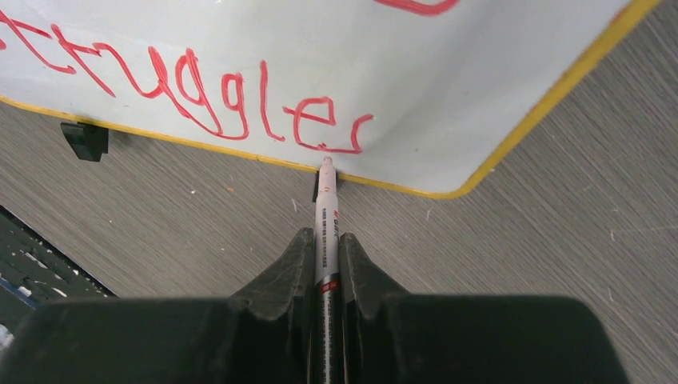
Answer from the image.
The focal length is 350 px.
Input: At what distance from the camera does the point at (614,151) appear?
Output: 8.5 in.
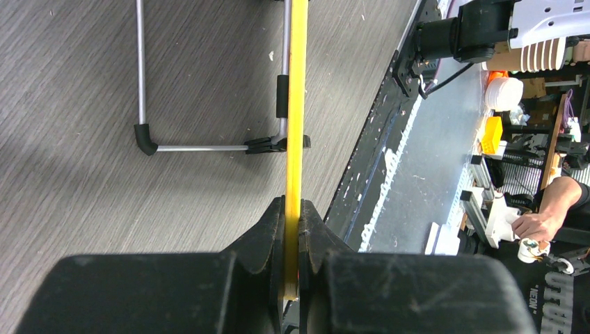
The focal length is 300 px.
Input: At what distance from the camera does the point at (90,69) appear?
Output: 8.2 in.
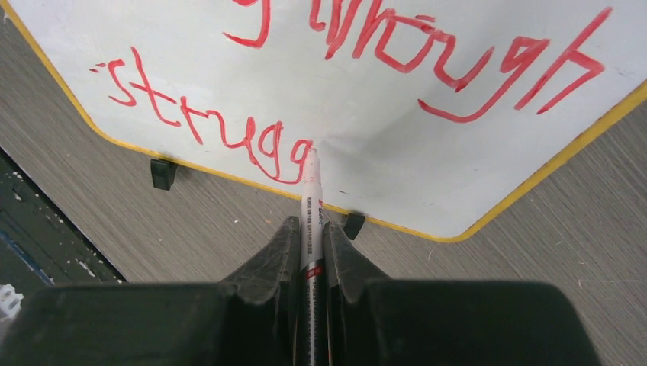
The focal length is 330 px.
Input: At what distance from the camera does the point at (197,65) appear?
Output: 6.7 in.
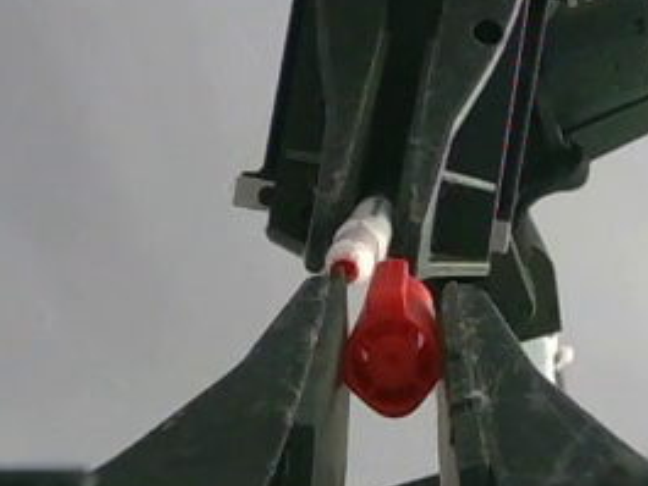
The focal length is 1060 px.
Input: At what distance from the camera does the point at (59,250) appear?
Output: 33.5 in.
